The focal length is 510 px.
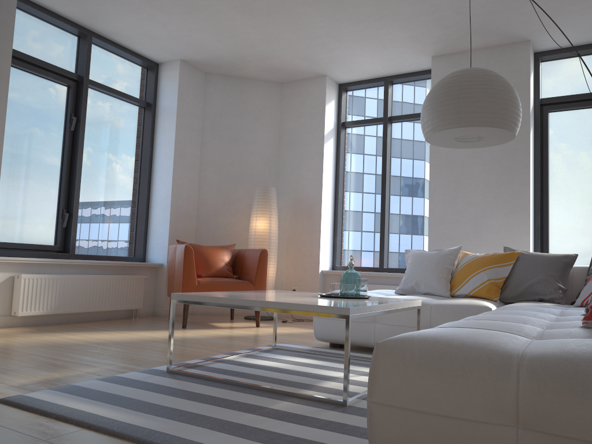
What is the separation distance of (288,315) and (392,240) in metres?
1.56

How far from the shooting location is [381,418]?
1478 millimetres

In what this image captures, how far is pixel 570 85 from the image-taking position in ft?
17.6

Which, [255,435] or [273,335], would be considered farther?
[273,335]

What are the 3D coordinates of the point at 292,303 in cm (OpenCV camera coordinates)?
(-2, 39, 246)

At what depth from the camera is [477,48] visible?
5.42m

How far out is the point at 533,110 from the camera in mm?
5335

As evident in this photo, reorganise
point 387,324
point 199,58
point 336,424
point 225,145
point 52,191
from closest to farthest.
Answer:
point 336,424, point 387,324, point 52,191, point 199,58, point 225,145

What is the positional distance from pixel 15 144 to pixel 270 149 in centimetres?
289

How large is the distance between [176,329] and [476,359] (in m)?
3.74

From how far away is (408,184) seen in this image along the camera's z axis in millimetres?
6149

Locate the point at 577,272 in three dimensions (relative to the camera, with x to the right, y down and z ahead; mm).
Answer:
(2169, 390, 3954)

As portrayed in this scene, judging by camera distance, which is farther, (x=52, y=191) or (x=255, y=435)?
(x=52, y=191)

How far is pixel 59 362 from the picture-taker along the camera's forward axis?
302cm

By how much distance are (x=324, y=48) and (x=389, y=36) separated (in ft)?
2.45

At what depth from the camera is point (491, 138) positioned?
3177 mm

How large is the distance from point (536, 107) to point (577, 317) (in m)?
3.51

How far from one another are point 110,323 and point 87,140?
1.97 metres

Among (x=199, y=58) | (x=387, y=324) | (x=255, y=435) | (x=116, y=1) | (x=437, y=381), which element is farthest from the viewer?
(x=199, y=58)

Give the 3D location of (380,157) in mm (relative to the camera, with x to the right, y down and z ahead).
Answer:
(1051, -800, 6364)

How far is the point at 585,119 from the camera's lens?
17.2 ft

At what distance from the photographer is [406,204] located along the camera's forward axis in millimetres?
6136
